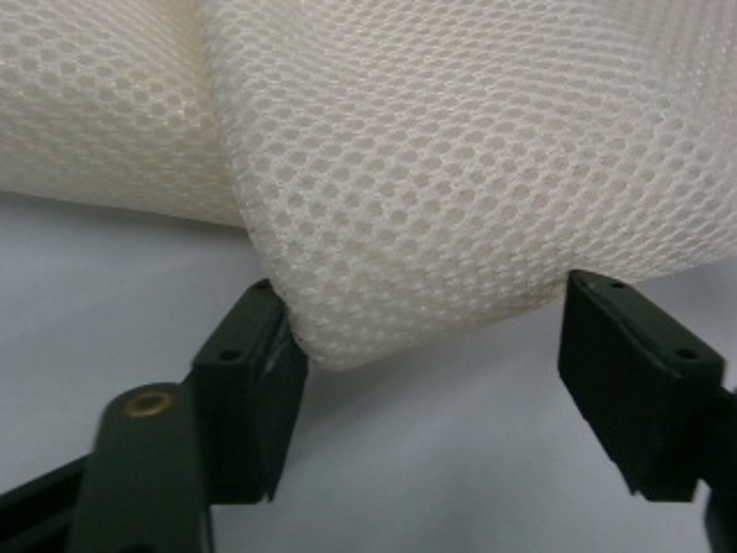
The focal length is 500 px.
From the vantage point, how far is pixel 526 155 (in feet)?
0.327

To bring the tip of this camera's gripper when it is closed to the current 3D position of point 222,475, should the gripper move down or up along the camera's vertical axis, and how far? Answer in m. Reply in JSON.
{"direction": "down", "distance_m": 0.022}

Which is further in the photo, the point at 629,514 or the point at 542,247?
the point at 629,514

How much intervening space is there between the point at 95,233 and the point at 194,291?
0.104 ft

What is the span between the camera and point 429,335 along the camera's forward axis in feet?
0.345

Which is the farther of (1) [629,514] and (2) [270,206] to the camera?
(1) [629,514]

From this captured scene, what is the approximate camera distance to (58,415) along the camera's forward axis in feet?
0.396

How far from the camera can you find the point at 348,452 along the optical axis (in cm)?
13.4

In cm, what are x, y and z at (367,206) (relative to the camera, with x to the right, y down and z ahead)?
(0.0, -1.3, 9.2)

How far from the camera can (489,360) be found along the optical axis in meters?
0.154

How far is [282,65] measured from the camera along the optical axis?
10.7 centimetres

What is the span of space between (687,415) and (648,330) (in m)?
0.013

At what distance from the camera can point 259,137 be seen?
0.312 ft

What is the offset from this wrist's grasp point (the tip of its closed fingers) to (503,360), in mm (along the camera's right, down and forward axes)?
(28, 19, 42)

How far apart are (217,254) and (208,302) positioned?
14mm

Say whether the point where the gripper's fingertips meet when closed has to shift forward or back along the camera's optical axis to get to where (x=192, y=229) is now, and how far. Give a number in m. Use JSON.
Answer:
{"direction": "forward", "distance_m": 0.030}

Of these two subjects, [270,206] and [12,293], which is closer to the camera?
[270,206]

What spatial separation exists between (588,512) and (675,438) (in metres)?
0.087

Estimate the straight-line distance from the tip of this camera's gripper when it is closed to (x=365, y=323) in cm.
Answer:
2.3

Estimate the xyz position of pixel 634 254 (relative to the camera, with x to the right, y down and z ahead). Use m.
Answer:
(0.063, -0.005, 0.116)

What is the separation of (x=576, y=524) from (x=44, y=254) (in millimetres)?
164

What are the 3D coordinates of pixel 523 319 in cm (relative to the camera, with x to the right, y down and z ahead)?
(5.1, 1.4, 16.3)

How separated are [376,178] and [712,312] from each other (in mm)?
162

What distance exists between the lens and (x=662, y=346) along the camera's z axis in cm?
7.1

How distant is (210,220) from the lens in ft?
0.451
